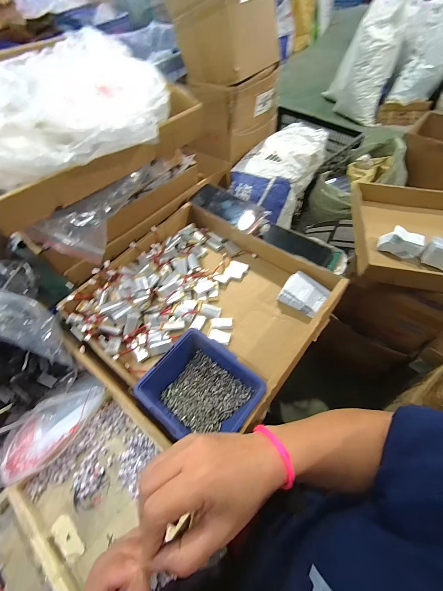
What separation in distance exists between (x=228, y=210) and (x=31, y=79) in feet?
2.871

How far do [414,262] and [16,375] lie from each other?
0.900 m

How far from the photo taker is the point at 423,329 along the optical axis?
2.386 ft

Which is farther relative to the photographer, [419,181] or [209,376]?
[419,181]

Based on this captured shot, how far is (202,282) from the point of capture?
1.583 ft

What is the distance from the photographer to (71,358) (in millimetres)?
385

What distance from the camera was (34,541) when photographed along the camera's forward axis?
0.290m

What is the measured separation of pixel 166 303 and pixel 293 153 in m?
1.000

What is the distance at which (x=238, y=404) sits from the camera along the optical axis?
352 millimetres

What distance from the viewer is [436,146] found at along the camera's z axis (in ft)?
3.866

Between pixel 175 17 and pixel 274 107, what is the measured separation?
1.796 ft

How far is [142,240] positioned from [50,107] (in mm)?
234

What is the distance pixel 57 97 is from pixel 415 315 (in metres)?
0.939

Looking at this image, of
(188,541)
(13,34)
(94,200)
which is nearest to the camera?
(188,541)

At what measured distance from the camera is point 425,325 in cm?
71.8

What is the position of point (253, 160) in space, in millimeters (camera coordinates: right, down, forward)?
(149, -629, 1176)

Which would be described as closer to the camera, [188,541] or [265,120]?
[188,541]

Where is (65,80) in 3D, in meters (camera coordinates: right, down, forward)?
(-0.236, -0.325, 0.382)

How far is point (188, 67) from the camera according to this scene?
3.609 feet

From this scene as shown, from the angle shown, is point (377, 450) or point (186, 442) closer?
point (186, 442)

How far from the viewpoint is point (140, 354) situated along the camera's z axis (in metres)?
0.426

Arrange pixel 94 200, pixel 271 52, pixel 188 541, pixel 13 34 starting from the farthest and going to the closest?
pixel 13 34, pixel 271 52, pixel 94 200, pixel 188 541

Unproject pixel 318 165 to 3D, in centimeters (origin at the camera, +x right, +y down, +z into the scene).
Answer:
(46.5, -62.6, 121.5)
